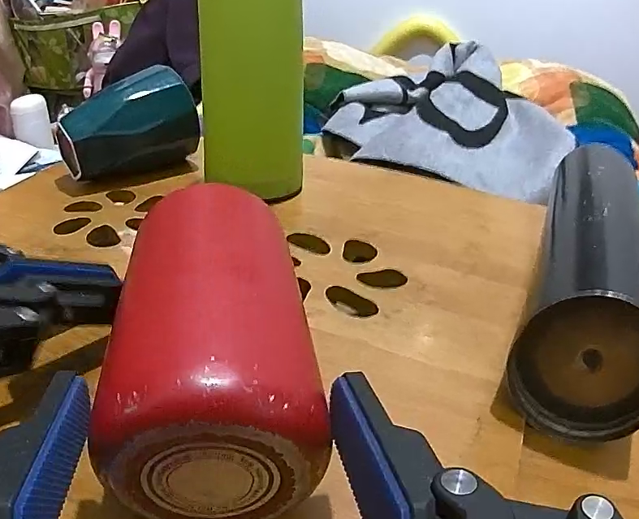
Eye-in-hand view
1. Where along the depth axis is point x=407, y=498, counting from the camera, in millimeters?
about 76 millimeters
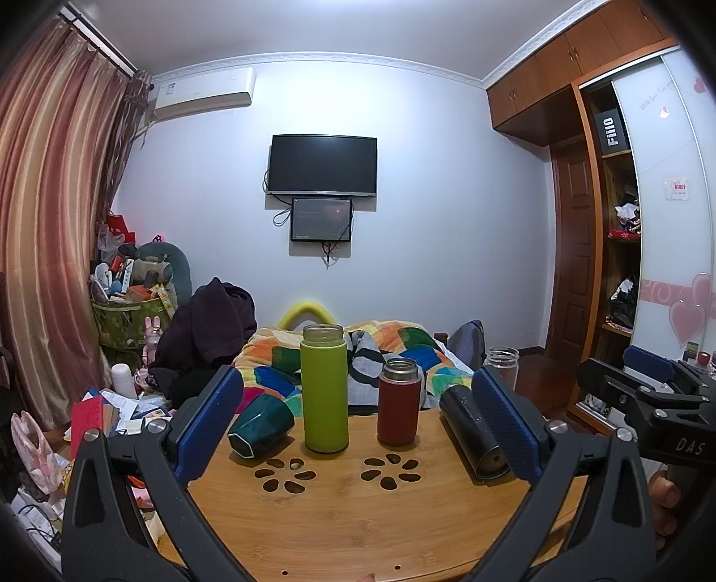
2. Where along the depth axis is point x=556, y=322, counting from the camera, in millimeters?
about 2079 millimeters
